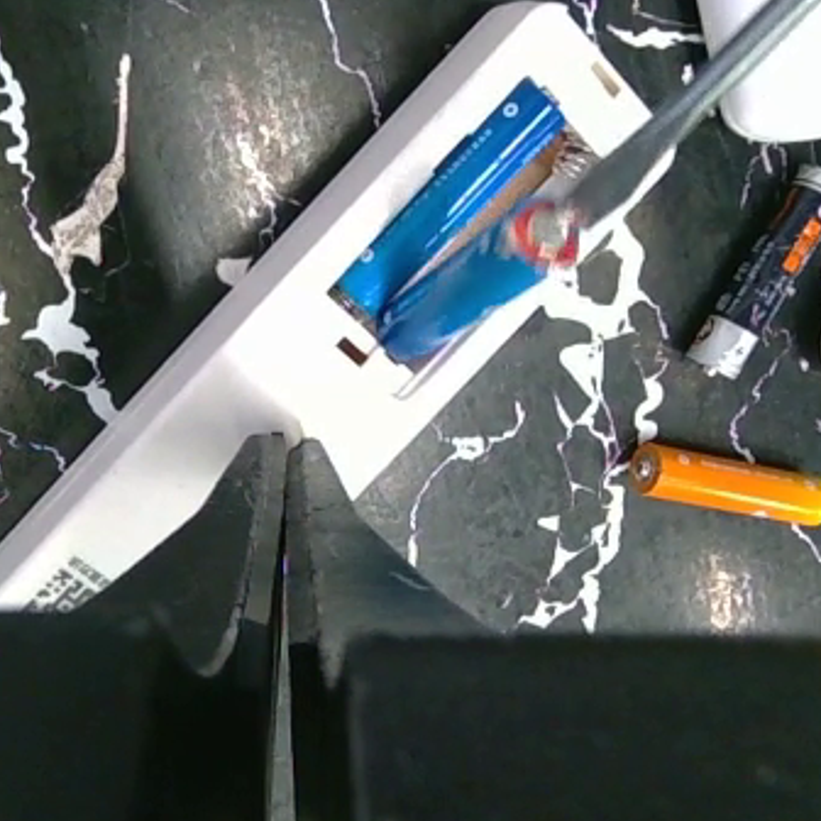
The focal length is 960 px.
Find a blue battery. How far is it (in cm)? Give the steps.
Position in the image: (526, 123)
Endpoints: (347, 301), (549, 99)
Span in pixels = sqrt((549 - 347)^2 + (301 - 99)^2) = 286 px
Actual span ≈ 4.3 cm
Distance = focal length * actual span / span in pixels = 960 * 4.3 / 286 = 14.4 cm
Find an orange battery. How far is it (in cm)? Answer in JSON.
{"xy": [668, 472], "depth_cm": 18.4}
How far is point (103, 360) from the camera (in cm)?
16.3
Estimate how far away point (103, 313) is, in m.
0.161
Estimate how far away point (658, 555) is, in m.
0.199
